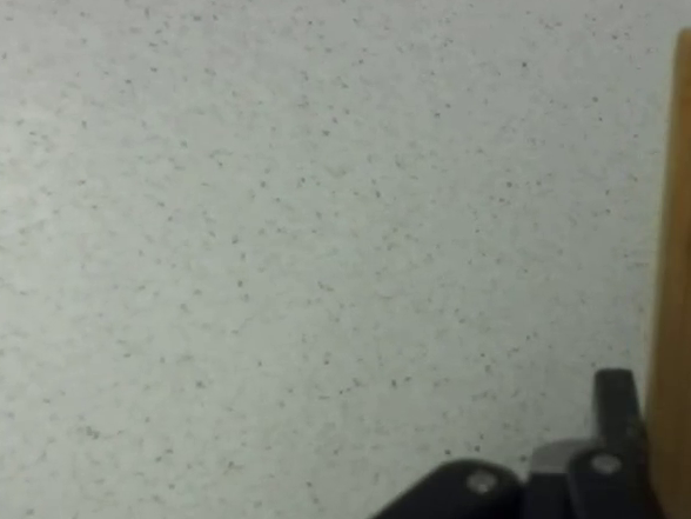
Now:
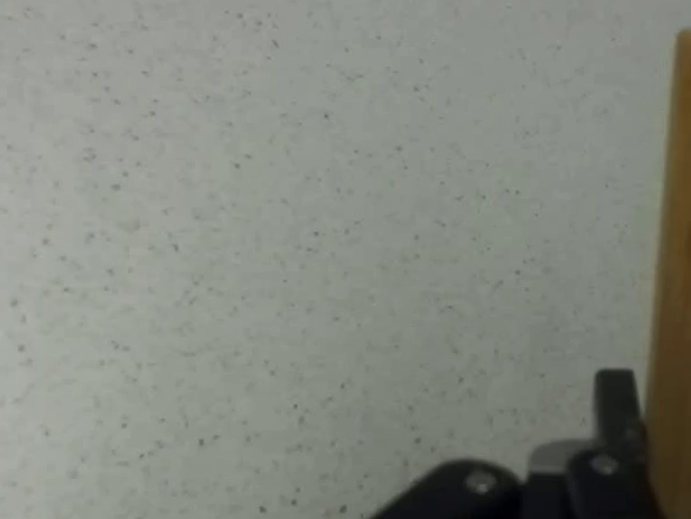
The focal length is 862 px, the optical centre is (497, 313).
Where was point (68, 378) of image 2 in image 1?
[278, 312]
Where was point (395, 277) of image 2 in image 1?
[583, 231]
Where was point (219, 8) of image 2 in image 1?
out of view
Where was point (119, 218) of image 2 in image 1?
[327, 163]
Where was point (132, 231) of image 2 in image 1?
[338, 175]
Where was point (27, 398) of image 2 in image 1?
[243, 328]
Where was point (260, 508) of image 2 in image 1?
[444, 449]
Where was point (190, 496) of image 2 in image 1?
[382, 431]
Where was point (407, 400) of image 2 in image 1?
[589, 355]
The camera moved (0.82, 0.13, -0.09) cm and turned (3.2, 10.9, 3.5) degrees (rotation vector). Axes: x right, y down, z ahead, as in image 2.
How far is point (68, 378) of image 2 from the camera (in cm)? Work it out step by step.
In image 1: (278, 312)
Lens distortion: small
Corrected for the turn = (278, 312) rotated by (-3.2, -10.9, -3.5) degrees = (94, 382)
Parallax in x = 94 − 68 = 26 px
Pixels from centre = 94 − 497 = -403 px
Depth = (focal length × move right − pixels from centre × move ahead) / parallax = (862 × 0.82 − (-403) × (-0.09)) / 26 = (706.84 − 36.27) / 26 = 670.57 / 26 = 25.8 cm
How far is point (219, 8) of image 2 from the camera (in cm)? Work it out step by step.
In image 1: out of view, so can't triangulate
Estimated depth ≈ 33.8 cm
